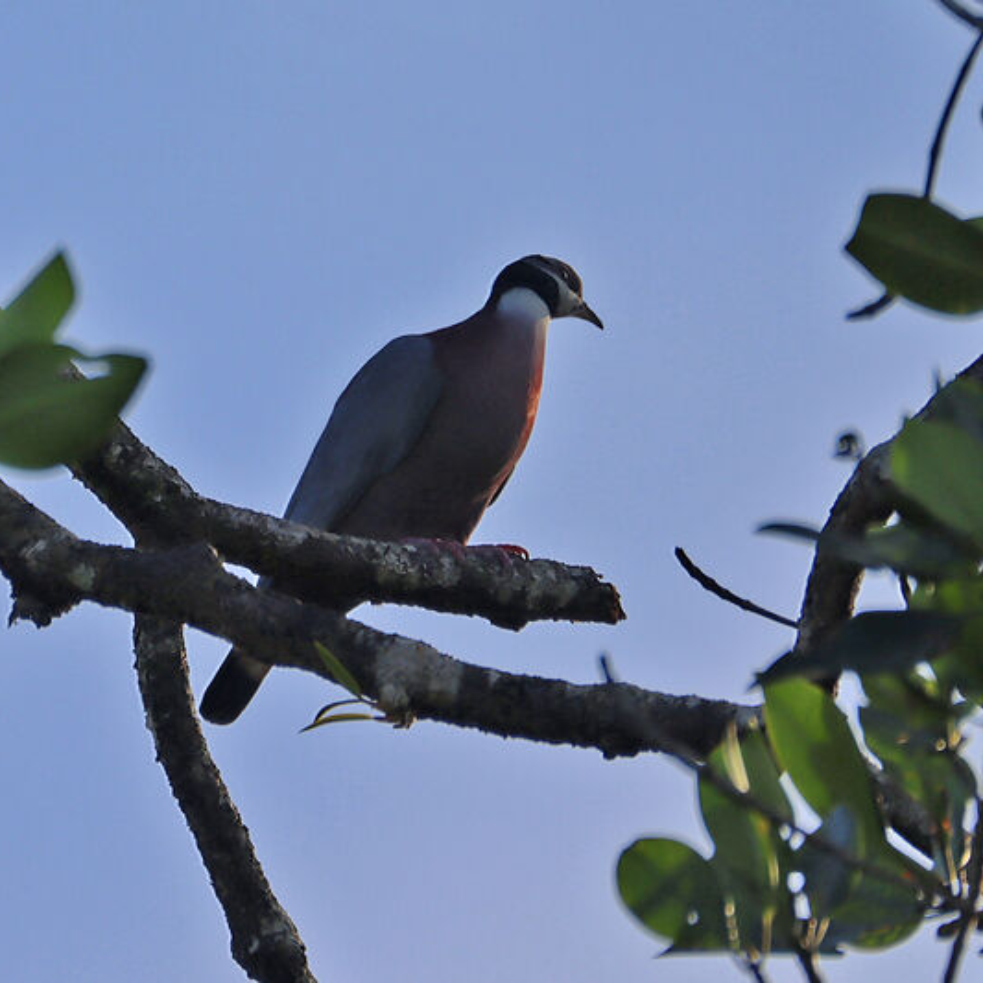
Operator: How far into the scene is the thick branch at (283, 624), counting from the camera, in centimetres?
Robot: 184 cm
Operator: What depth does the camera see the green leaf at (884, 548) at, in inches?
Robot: 54 in
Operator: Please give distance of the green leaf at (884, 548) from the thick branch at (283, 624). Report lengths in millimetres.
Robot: 587 mm
